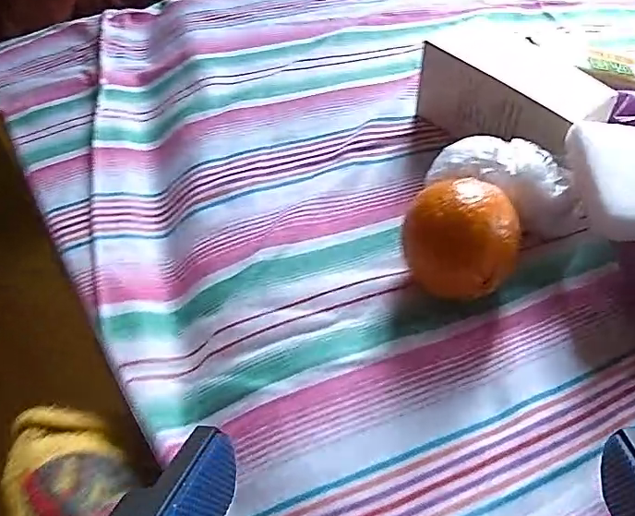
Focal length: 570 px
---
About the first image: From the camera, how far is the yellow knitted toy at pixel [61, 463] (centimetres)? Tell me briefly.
Roughly 14.6 cm from the viewpoint.
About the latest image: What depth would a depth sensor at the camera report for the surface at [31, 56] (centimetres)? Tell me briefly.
I'd say 39.6 cm.
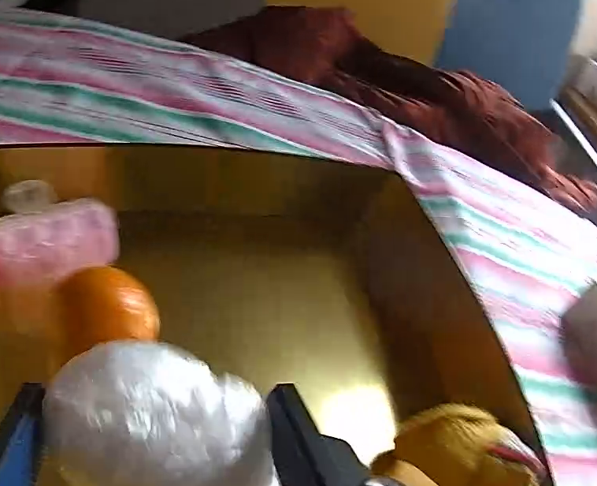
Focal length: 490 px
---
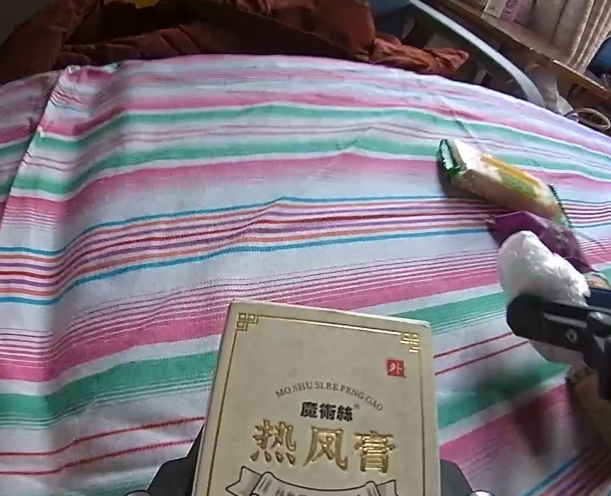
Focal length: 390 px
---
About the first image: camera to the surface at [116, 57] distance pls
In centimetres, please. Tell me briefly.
Depth: 38.3 cm.
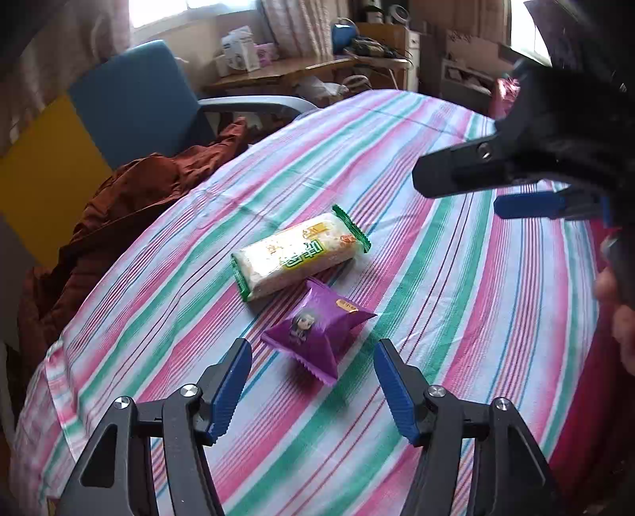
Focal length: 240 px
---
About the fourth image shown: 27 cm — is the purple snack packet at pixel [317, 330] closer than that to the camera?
Yes
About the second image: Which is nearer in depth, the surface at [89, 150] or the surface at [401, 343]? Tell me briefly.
The surface at [89, 150], it seems.
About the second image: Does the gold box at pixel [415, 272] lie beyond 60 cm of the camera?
No
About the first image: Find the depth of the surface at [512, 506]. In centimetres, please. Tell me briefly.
About 18.0 cm from the camera.
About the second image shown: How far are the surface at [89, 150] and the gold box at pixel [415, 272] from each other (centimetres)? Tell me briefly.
Just about 21.6 cm.
